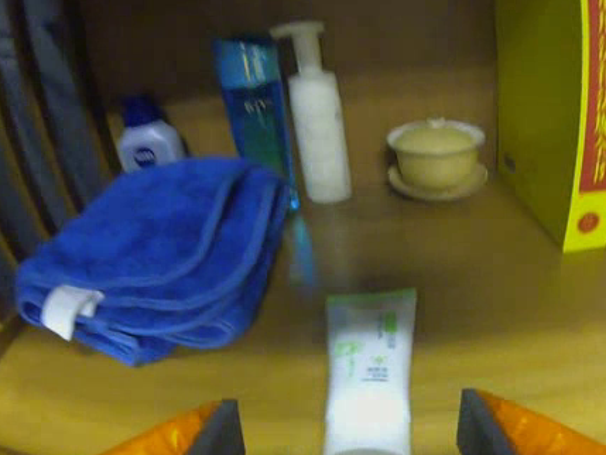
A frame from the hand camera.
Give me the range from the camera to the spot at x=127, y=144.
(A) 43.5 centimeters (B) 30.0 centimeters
A
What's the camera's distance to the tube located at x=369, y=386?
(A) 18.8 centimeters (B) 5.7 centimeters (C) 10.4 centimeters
A
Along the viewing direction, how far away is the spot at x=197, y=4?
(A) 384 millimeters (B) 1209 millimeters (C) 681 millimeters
A
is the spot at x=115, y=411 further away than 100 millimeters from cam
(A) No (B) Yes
B
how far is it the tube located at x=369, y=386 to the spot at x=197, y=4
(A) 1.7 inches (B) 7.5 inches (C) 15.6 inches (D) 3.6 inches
C
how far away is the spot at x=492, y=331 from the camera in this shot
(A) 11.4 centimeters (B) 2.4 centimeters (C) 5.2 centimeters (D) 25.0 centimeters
D
